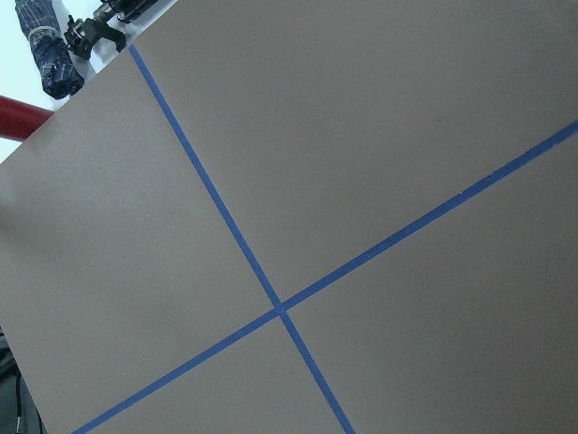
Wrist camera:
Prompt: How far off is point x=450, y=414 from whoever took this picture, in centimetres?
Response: 44.6 centimetres.

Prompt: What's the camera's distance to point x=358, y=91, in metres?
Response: 0.485 metres.

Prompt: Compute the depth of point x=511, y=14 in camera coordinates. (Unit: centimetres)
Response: 43.6 centimetres.

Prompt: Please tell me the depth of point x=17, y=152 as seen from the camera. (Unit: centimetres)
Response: 64.9 centimetres.

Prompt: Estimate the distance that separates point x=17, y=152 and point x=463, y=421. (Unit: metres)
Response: 0.690 metres.

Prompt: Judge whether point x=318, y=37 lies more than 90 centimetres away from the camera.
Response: No.

